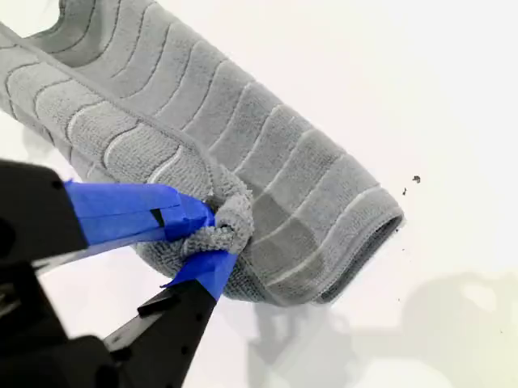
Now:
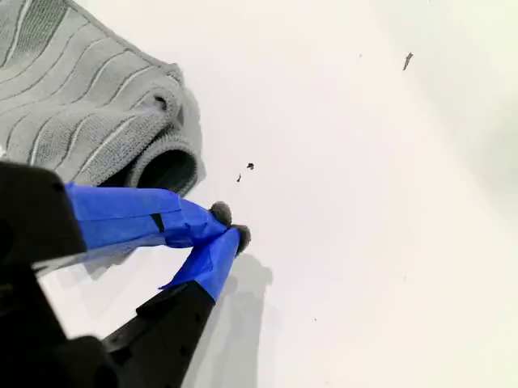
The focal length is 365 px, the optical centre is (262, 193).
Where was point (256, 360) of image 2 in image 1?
[438, 351]
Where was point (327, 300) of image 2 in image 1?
[503, 311]
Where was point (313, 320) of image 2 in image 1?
[490, 326]
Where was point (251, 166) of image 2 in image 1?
[417, 178]
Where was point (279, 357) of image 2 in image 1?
[459, 350]
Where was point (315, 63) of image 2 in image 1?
[487, 65]
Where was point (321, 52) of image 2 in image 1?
[494, 51]
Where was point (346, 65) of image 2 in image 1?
out of view
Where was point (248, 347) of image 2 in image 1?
[429, 340]
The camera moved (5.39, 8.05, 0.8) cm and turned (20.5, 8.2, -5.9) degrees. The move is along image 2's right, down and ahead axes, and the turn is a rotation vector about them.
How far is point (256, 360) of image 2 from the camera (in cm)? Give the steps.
Match in image 1: (438, 351)
Lens distortion: small
Without the rotation = (438, 351) rotated by (-20.5, -8.2, 5.9) degrees = (387, 546)
Parallax in y = 546 − 360 = 186 px
Pixels from centre = 546 − 193 = 353 px
Depth = (focal length × move down − pixels from centre × move ahead) / parallax = (365 × 8.05 − 353 × 0.8) / 186 = (2938.25 − 282.4) / 186 = 2655.85 / 186 = 14.3 cm
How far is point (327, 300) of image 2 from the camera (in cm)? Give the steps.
Match in image 1: (503, 311)
Lens distortion: small
Without the rotation = (503, 311) rotated by (-20.5, -8.2, 5.9) degrees = (454, 490)
Parallax in y = 490 − 300 = 190 px
Pixels from centre = 490 − 193 = 297 px
Depth = (focal length × move down − pixels from centre × move ahead) / parallax = (365 × 8.05 − 297 × 0.8) / 190 = (2938.25 − 237.6) / 190 = 2700.65 / 190 = 14.2 cm
